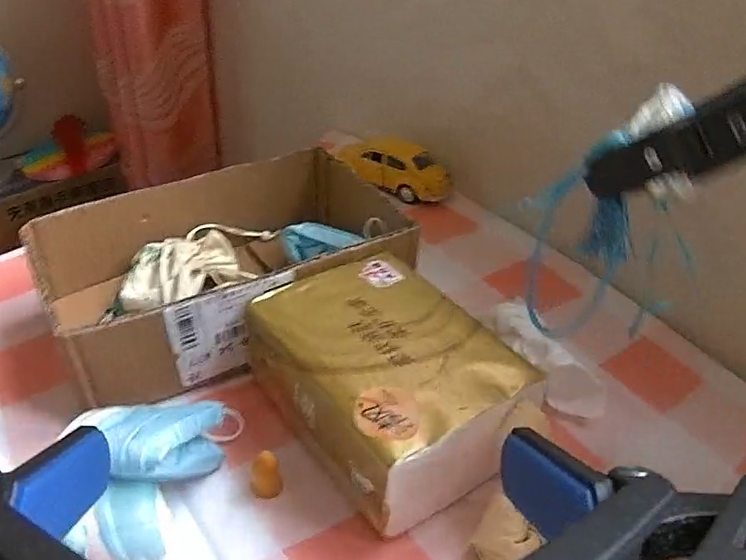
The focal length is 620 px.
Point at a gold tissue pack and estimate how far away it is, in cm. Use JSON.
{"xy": [386, 368], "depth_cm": 27.9}
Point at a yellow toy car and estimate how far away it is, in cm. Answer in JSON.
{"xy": [398, 166], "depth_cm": 52.7}
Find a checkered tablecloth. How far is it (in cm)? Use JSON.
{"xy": [724, 393], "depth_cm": 32.4}
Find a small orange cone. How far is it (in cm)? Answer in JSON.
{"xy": [266, 473], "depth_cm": 28.8}
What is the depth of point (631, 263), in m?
0.408
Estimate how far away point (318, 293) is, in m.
0.327
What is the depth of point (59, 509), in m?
0.114
